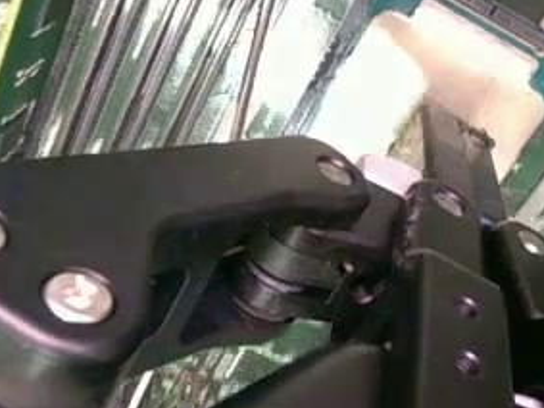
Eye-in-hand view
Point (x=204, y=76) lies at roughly 6.8 inches from the camera.
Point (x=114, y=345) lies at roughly 2.8 inches from the camera.
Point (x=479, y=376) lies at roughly 3.1 inches from the camera.
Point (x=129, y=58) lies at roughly 6.8 inches from the camera.
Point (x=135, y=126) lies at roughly 7.2 inches from the camera.
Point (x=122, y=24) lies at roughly 6.7 inches from the camera.
